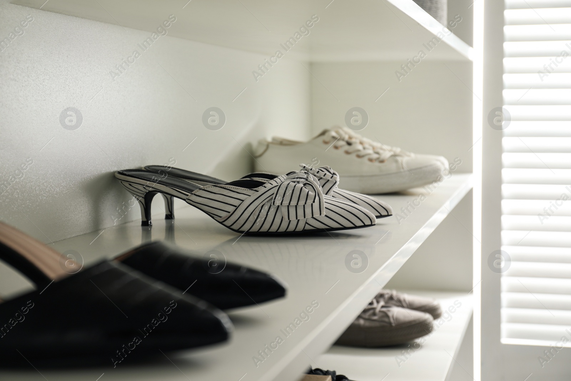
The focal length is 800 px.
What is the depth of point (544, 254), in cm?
150.5
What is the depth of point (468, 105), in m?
1.40
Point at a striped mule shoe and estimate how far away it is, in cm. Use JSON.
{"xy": [252, 203], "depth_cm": 77.2}
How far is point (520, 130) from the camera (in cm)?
149.0
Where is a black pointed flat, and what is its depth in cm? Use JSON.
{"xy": [204, 275], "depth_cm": 56.3}
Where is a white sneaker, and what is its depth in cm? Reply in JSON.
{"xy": [352, 161], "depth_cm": 108.7}
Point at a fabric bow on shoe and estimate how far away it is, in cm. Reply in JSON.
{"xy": [298, 196], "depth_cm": 75.9}
